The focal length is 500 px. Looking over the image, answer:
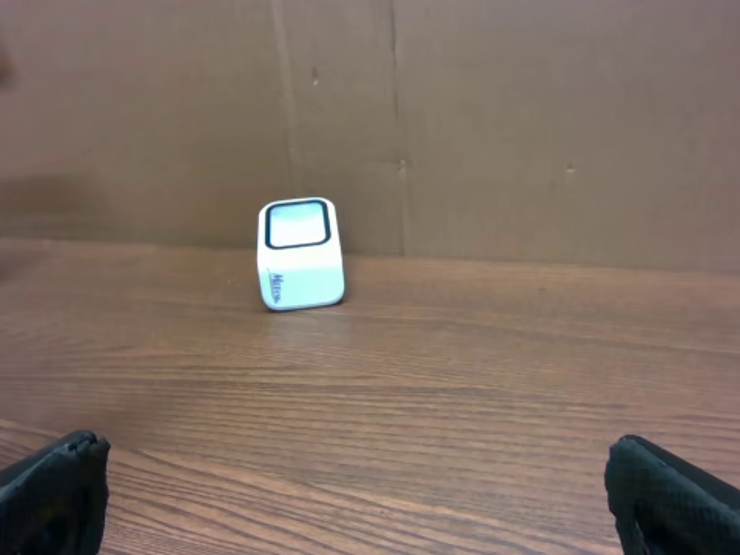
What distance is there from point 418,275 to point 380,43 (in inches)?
10.51

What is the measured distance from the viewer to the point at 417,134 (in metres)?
0.589

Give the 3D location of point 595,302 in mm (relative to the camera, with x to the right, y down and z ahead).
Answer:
(232, 26, 514)

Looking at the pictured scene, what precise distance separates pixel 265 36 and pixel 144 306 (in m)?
0.350

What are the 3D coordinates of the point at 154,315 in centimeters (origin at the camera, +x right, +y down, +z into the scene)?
(-24.1, 4.2, 55.8)

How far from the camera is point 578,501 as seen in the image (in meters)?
0.300

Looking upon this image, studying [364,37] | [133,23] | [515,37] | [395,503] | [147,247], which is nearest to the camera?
[395,503]

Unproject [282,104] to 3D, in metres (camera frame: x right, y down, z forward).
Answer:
(-0.109, -0.217, 0.624)

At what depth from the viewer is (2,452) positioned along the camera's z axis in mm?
373

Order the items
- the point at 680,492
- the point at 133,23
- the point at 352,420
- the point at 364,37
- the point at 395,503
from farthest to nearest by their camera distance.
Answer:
1. the point at 133,23
2. the point at 364,37
3. the point at 352,420
4. the point at 395,503
5. the point at 680,492

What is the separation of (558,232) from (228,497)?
456mm

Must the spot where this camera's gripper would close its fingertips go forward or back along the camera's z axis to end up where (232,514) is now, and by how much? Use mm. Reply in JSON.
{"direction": "forward", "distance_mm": 215}

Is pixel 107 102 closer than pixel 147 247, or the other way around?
pixel 107 102

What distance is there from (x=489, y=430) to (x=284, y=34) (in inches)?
19.39

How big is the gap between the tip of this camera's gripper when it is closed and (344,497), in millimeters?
245

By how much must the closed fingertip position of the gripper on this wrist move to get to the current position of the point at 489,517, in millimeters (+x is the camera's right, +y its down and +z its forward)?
(71, 107, 200)

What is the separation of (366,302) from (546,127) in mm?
275

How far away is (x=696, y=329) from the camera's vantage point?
0.457 metres

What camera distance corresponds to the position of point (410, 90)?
56.9cm

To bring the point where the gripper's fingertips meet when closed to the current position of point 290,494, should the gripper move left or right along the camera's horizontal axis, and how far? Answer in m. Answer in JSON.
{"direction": "left", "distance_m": 0.051}

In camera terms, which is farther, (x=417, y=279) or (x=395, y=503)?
(x=417, y=279)

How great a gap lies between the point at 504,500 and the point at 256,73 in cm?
54.6

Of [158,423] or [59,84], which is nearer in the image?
[158,423]

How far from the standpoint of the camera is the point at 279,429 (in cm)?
37.6

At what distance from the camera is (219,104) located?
650mm

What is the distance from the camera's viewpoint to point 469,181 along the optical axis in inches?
23.41

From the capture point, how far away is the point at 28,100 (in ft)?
2.444
